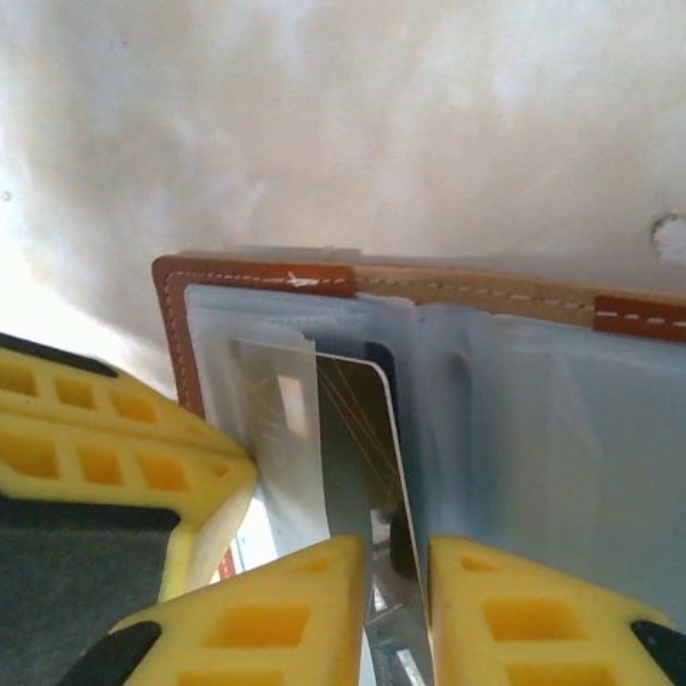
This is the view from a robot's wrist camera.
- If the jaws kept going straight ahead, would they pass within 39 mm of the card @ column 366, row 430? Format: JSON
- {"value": true}
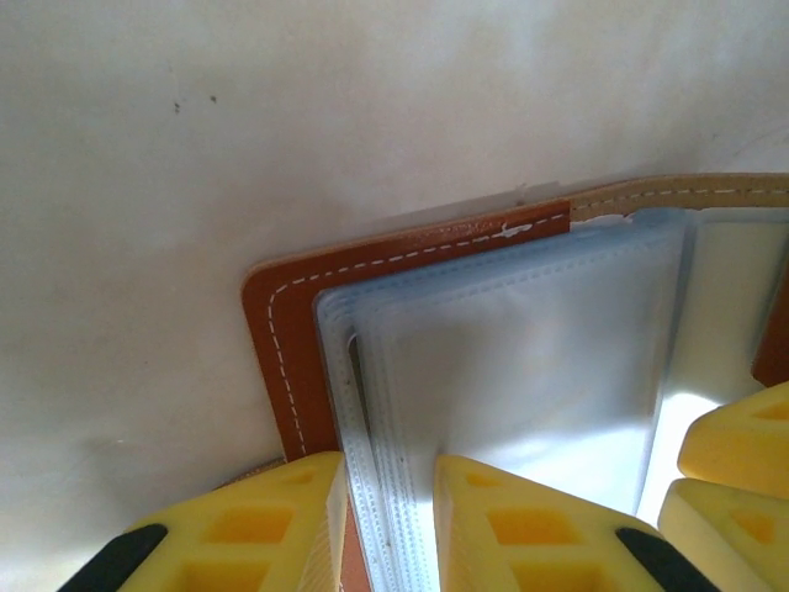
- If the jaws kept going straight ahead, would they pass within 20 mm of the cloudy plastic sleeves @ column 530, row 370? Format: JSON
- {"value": false}
